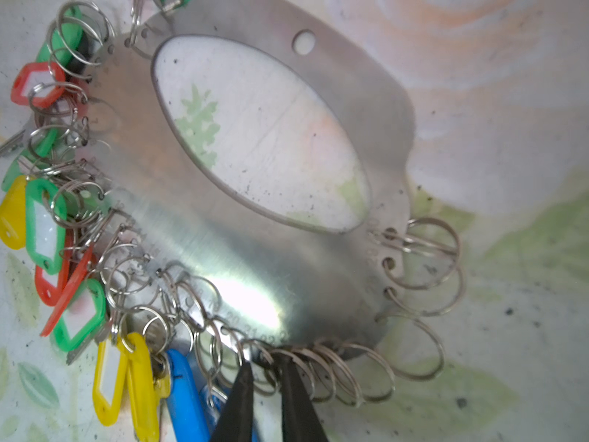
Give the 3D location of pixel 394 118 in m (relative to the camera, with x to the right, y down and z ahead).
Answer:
(0.035, -0.034, 0.096)

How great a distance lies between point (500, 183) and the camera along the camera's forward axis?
0.09 m

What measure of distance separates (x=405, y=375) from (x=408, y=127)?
0.276 ft

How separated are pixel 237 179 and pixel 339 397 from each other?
0.09 metres

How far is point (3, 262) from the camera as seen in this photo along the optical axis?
0.13 meters

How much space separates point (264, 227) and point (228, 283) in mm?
28

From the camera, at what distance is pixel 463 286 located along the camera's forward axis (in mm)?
91

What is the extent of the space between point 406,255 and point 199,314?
8.8 centimetres

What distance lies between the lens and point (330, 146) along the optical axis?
0.10m

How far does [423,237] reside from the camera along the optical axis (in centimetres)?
9.4

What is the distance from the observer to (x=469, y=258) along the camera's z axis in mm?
91

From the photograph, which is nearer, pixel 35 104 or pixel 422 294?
pixel 422 294

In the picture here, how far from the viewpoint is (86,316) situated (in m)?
0.12

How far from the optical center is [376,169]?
3.80 inches

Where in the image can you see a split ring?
(266, 384)

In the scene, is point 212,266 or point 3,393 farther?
point 3,393

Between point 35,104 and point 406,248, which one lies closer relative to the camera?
point 406,248

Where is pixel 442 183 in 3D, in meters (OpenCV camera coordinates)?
(0.050, -0.012, 0.093)
